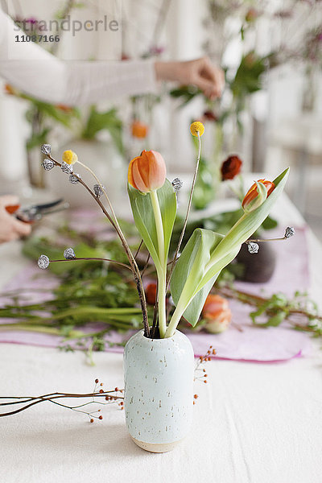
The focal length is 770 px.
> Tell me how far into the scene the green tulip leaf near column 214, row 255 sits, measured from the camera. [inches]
33 in, roughly.
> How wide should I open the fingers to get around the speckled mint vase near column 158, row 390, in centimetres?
Maybe 7 cm.
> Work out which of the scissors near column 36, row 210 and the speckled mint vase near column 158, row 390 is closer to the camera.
The closer one is the speckled mint vase.
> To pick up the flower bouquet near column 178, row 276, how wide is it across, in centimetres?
Roughly 24 cm.
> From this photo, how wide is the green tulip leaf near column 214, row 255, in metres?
My estimate is 0.05 m.
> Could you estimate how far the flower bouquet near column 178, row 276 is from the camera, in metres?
The camera is 0.86 m from the flower bouquet near column 178, row 276.
